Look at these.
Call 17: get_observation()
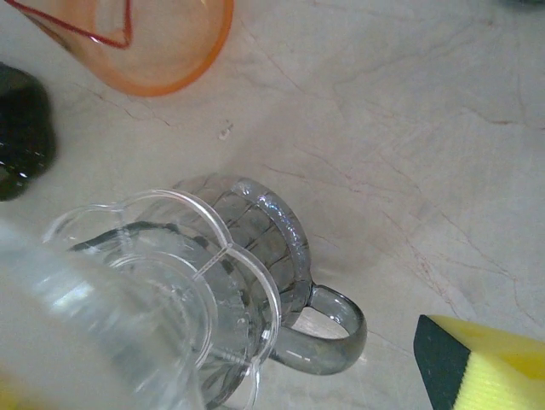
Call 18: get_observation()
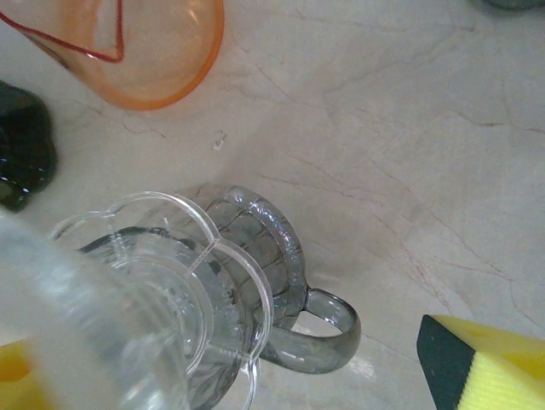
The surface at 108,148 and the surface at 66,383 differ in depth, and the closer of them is the surface at 66,383.
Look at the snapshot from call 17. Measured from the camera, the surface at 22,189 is 23 cm away.
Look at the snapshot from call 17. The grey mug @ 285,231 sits 20 cm from the camera.
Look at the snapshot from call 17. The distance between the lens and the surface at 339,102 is 20 cm.
